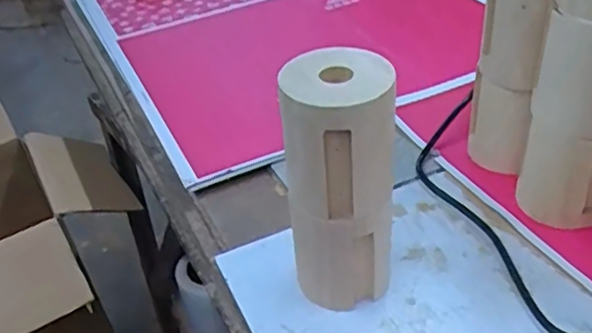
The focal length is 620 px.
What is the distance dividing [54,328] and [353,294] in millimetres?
574

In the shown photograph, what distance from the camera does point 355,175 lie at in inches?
17.01

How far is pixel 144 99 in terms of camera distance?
84.9 centimetres

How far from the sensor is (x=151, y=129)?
775 mm

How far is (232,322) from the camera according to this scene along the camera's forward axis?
0.561m

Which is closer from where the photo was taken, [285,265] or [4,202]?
[285,265]

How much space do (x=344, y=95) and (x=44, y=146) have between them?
2.550 ft

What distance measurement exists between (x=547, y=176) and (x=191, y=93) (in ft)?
2.667

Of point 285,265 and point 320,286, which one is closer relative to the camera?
point 320,286

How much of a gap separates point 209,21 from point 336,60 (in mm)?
739

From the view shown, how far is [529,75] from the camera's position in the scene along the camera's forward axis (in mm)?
559

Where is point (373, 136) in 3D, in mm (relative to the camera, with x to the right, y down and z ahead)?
(52, -20, 419)

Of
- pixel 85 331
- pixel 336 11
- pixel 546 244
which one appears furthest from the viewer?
pixel 336 11

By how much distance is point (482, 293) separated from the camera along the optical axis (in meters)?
0.517

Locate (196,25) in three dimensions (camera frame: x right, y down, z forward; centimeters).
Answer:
(-17.7, -25.1, 111.4)

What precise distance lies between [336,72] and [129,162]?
2.265ft

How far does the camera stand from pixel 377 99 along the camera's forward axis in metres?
0.407

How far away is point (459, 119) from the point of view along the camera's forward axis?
2.262 feet

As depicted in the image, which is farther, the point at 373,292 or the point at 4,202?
the point at 4,202

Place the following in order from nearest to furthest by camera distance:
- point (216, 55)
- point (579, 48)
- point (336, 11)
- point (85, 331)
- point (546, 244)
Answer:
point (579, 48) → point (546, 244) → point (85, 331) → point (336, 11) → point (216, 55)

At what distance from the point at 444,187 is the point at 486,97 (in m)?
0.098

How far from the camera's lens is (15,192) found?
1067 mm

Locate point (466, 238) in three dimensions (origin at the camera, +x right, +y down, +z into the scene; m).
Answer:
(0.156, 0.066, 0.571)
